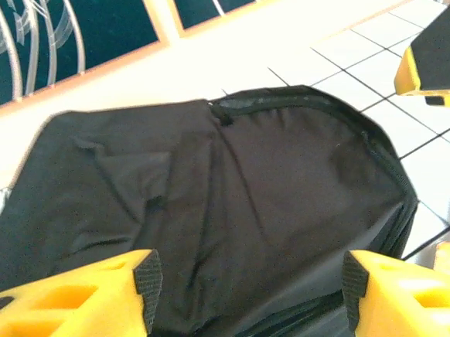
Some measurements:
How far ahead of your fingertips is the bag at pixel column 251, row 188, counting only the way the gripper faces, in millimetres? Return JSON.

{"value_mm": 204}

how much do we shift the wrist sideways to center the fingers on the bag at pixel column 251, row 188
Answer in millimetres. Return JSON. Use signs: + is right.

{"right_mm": 3}

